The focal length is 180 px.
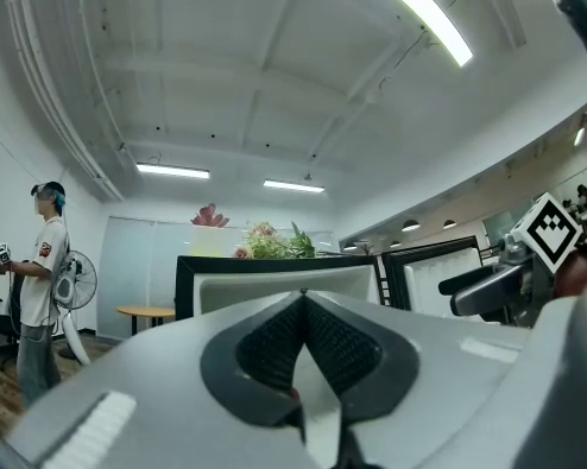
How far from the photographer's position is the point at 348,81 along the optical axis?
2151 mm

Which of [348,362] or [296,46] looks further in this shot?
[296,46]

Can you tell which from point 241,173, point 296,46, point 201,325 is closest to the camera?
point 201,325

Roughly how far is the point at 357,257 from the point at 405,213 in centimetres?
406.7

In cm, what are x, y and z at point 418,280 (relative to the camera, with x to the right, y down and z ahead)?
(30.4, 12.3, 38.3)

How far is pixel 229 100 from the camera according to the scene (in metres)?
2.39

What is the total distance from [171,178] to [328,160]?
3.88 meters

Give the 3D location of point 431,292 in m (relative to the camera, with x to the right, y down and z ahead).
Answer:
(0.348, 0.161, 0.383)

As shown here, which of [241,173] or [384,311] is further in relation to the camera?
[241,173]

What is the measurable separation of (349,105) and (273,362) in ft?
11.85

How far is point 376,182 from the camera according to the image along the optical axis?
13.403ft

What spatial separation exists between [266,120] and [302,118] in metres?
0.67

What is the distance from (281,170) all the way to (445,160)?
3621mm

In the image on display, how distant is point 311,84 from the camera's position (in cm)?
222.9

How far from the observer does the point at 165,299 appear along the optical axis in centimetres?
319.6

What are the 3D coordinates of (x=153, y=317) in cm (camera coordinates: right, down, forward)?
(-192.4, 120.1, 210.9)

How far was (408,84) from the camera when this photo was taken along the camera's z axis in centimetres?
194.9

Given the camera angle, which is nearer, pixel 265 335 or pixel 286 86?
pixel 265 335

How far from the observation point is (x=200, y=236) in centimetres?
25.7

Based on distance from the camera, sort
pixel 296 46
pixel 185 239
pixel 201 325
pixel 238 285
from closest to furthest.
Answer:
pixel 201 325 < pixel 238 285 < pixel 296 46 < pixel 185 239

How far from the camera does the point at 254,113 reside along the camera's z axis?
271.3 cm

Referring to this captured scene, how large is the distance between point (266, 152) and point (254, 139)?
0.42 m

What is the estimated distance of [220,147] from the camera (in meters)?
3.30
